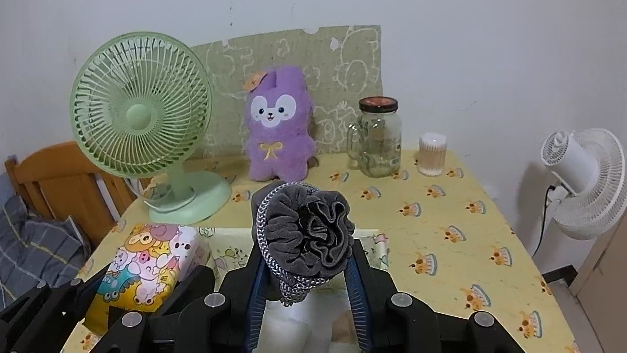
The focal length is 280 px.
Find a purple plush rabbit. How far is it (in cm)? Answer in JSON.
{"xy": [280, 147], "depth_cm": 50.4}
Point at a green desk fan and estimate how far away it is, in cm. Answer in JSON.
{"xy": [142, 92], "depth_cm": 30.4}
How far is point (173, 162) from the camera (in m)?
0.389
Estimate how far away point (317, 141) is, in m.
0.613
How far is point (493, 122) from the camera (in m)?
0.555
